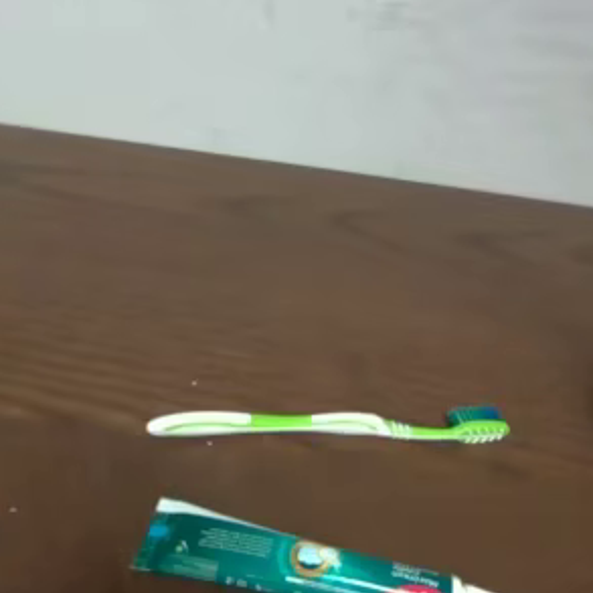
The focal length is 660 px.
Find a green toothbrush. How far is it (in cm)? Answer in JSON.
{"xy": [478, 426], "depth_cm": 34.9}
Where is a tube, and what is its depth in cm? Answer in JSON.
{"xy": [205, 547], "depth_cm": 26.0}
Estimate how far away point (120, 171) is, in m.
0.557
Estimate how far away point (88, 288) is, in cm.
41.3
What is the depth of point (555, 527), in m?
0.304
